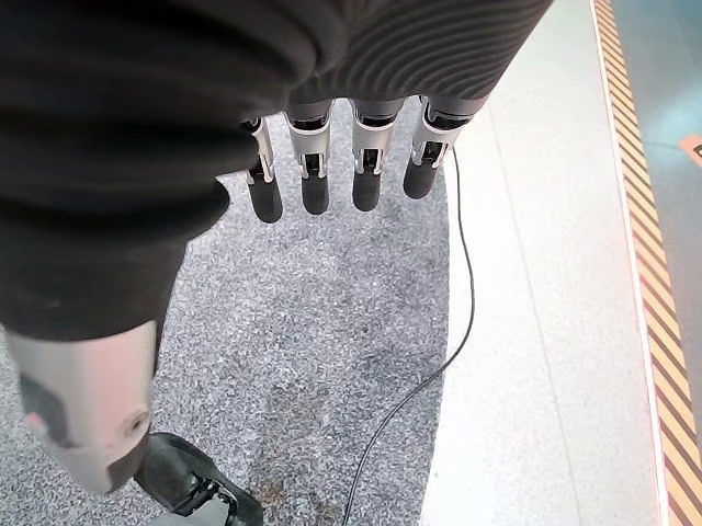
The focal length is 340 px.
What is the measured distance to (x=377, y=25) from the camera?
74 mm

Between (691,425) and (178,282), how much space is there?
96.5 cm

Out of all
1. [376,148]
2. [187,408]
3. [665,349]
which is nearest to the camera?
[376,148]

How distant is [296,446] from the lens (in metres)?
0.507

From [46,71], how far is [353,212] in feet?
2.255

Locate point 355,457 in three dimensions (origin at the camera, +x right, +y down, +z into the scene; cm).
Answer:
(3.0, 26.4, 51.3)

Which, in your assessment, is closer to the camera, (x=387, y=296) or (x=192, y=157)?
(x=192, y=157)

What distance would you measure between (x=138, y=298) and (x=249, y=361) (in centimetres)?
51.3

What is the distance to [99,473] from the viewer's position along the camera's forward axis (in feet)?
0.246

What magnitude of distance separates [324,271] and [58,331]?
591 mm

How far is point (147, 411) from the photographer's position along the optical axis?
3.28 inches

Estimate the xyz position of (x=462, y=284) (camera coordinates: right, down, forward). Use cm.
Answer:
(25.3, 0.8, 68.9)

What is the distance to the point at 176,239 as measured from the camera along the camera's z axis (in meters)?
0.064

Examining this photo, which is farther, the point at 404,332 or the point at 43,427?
the point at 404,332

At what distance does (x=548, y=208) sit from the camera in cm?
82.8

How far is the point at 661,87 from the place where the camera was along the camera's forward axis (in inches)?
45.34

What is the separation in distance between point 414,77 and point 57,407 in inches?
4.08

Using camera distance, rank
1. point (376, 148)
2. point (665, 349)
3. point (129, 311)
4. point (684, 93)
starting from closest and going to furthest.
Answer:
point (129, 311) < point (376, 148) < point (665, 349) < point (684, 93)

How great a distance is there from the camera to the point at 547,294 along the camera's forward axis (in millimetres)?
714

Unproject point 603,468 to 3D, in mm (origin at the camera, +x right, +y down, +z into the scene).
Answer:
(448, 315, 576)

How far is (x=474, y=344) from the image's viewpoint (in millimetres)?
642

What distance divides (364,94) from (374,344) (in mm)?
535

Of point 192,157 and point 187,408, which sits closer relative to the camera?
point 192,157
